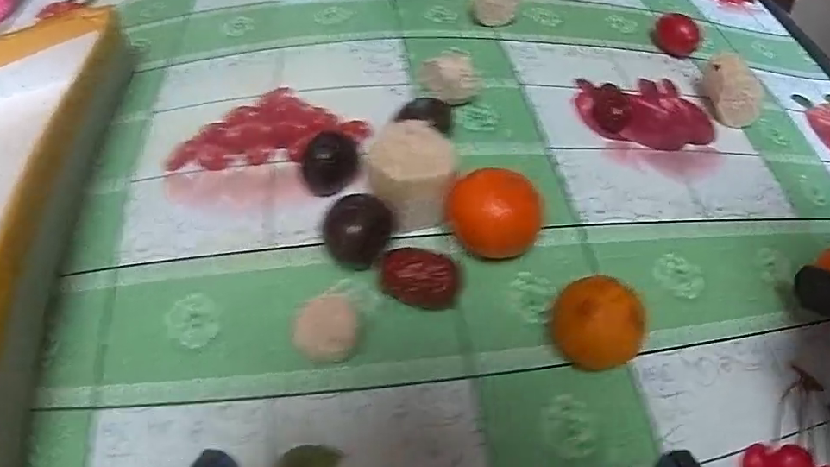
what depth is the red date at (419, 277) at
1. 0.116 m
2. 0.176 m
2.
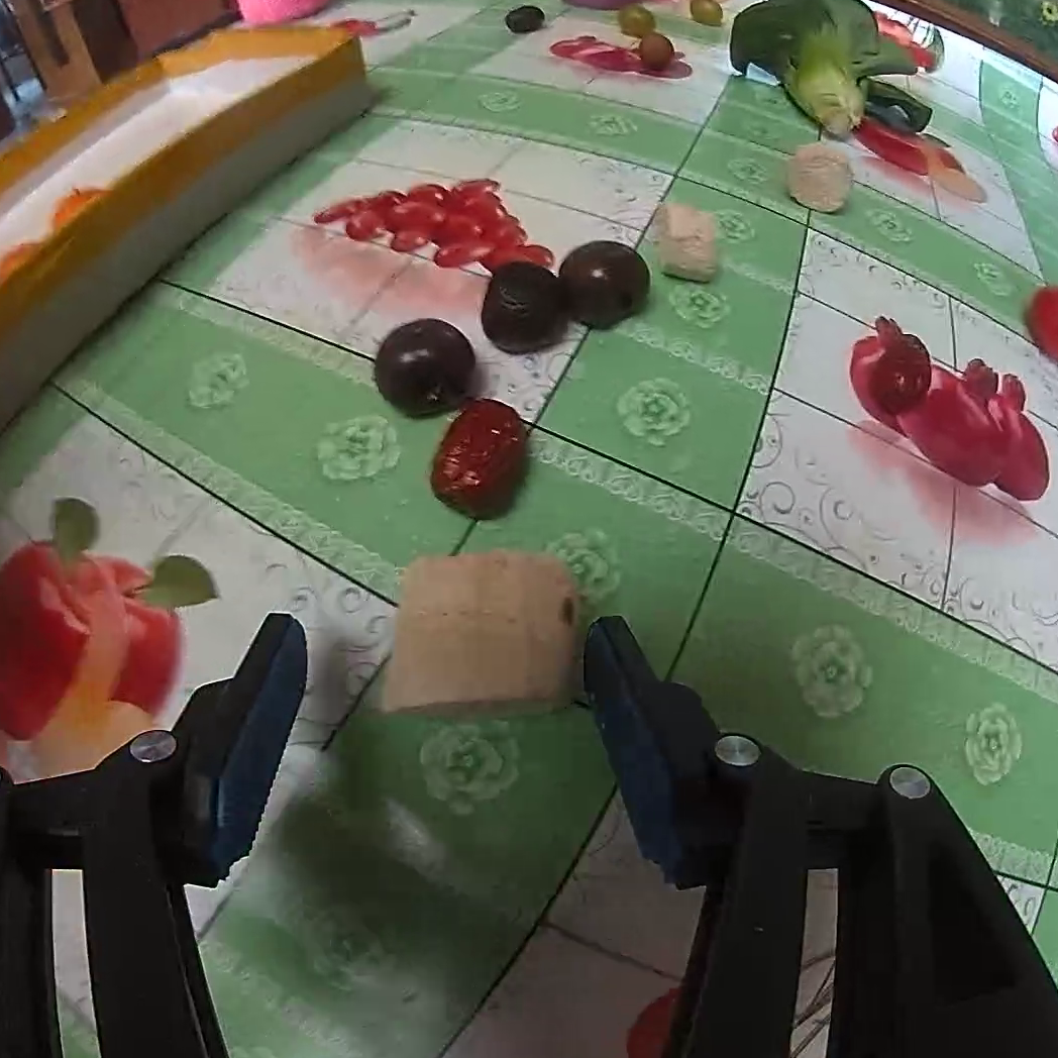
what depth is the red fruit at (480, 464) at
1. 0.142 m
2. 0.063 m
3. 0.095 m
1.
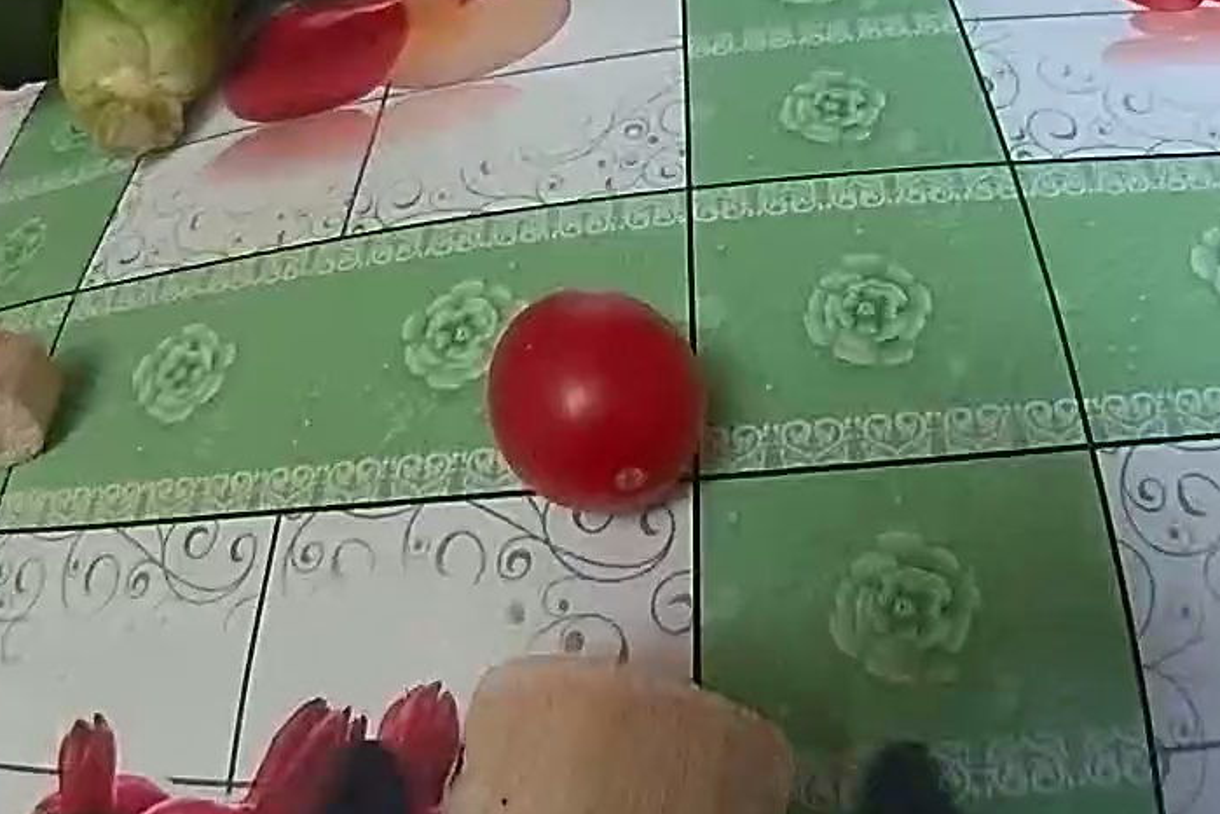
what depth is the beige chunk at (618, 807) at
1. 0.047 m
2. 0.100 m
2.
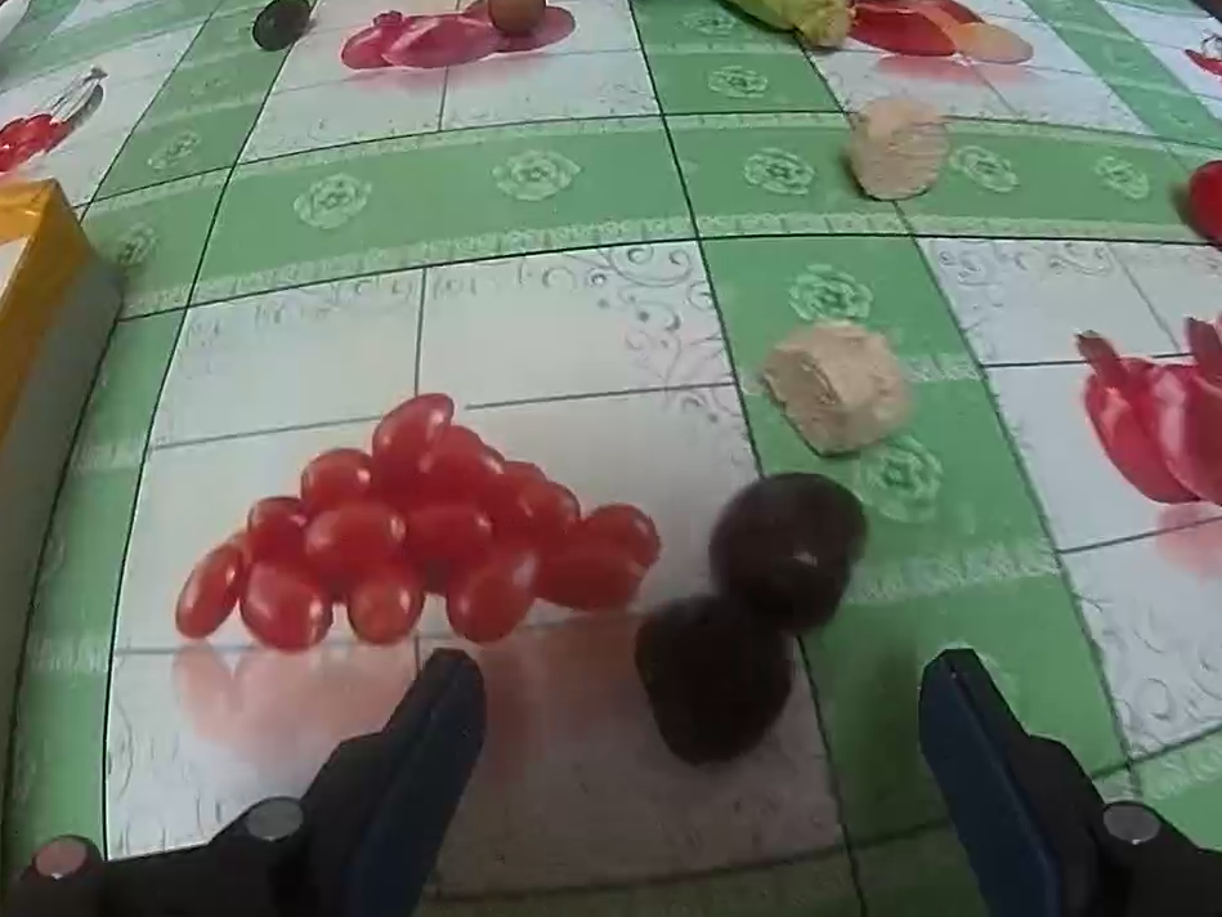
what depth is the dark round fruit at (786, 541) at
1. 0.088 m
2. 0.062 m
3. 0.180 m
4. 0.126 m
4.
